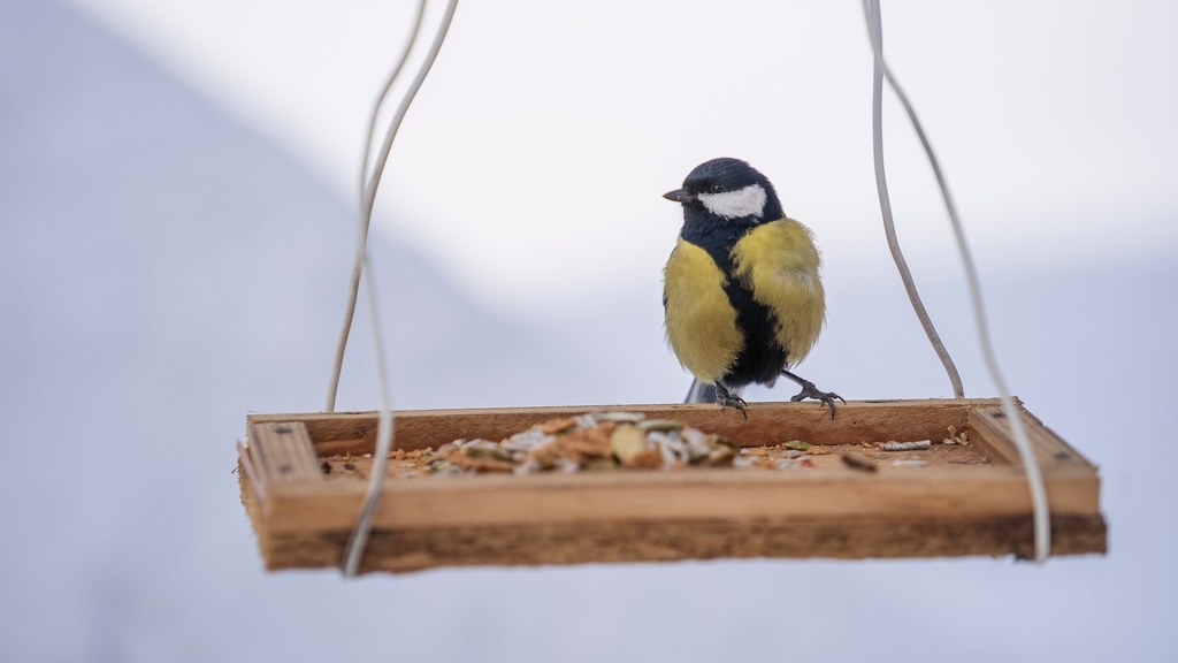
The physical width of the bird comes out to 8 centimetres.
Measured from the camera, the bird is 97 centimetres away.
